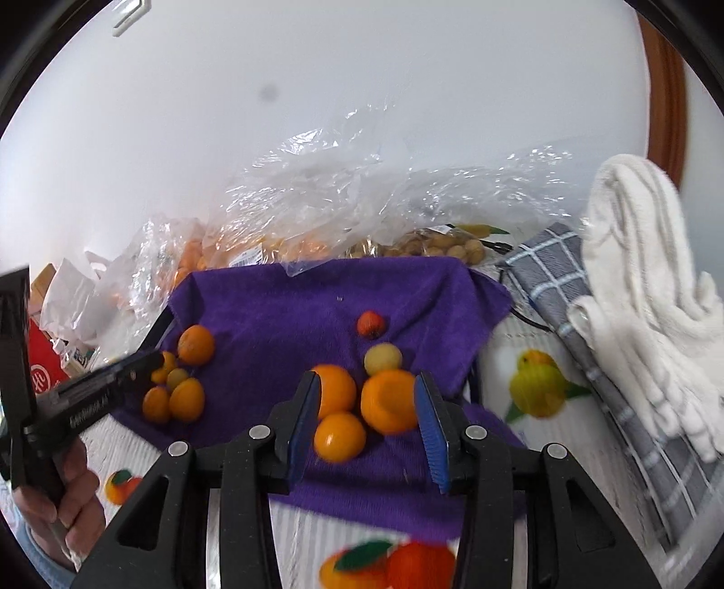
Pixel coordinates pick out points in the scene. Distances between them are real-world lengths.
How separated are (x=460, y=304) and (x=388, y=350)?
0.226 feet

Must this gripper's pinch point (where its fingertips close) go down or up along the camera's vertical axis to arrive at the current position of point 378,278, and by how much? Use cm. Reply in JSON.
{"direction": "up", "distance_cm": 6.5}

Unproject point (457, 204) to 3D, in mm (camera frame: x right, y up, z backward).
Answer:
(78, 91, -223)

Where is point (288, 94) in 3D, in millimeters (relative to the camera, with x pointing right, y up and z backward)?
(-95, 259, -253)

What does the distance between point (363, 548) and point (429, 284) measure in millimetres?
211

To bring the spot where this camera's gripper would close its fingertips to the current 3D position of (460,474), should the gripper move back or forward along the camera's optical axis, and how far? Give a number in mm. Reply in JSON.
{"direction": "back", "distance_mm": 70}

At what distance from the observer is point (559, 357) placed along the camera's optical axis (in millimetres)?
194

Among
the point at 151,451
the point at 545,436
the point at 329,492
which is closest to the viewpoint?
the point at 329,492

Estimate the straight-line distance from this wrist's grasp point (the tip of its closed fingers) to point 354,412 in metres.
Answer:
0.065

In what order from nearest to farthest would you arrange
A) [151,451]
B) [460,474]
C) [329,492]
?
1. [460,474]
2. [329,492]
3. [151,451]

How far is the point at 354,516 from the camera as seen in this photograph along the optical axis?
0.127m

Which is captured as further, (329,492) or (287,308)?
(287,308)

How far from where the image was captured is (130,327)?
313mm

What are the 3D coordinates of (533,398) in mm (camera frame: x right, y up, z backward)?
(125, -67, -175)

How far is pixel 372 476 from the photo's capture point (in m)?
0.154

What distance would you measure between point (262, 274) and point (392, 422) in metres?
0.210

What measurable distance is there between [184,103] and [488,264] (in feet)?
1.484

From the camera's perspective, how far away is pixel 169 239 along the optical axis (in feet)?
1.011

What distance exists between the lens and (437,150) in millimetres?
295

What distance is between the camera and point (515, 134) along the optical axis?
0.267m

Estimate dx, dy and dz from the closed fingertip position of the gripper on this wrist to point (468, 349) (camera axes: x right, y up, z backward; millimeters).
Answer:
(68, 9, -51)

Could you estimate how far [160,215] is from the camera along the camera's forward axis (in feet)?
1.035

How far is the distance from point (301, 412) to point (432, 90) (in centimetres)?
34.3

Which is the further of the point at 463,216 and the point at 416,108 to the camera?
the point at 416,108

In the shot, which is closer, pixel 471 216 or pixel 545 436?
pixel 545 436

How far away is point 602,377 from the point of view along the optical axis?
0.145 metres

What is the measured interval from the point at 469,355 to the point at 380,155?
0.204 m
